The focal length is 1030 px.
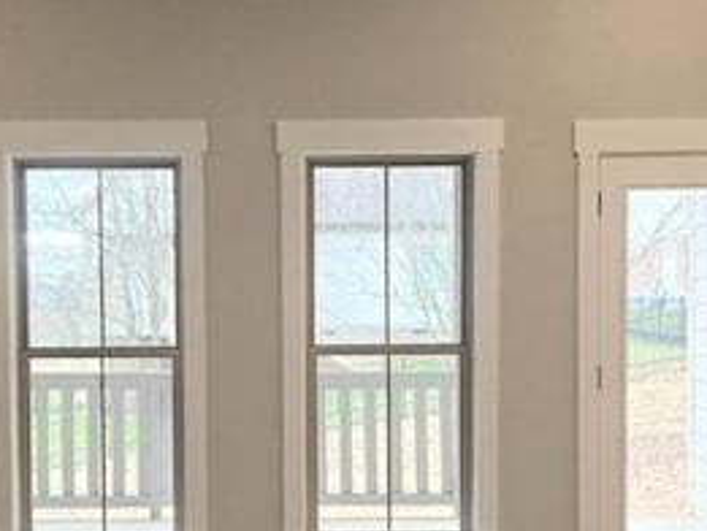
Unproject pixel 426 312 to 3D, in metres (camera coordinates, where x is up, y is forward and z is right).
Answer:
(-0.23, 4.77, 0.34)

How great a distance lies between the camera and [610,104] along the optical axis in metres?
4.69

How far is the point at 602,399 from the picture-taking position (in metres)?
4.63

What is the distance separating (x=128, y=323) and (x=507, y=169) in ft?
6.12

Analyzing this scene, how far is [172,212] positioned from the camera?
187 inches

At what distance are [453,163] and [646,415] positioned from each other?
1.45 meters

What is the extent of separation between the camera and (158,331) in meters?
4.71

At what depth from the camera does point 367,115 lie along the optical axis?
15.3ft

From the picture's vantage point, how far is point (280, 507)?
4586 mm

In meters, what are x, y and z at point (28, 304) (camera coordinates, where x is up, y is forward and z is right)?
(-0.19, 4.71, -1.50)

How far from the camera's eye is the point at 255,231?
465 cm

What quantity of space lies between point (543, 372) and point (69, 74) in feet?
8.23

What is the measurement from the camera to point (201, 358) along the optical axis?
181 inches

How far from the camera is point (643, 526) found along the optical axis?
4.64 m

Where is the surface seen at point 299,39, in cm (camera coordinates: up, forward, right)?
(99, 468, -25)

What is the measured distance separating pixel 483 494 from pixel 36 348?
2.16m

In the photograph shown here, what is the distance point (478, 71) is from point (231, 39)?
111cm

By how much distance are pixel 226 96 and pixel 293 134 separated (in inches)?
13.8
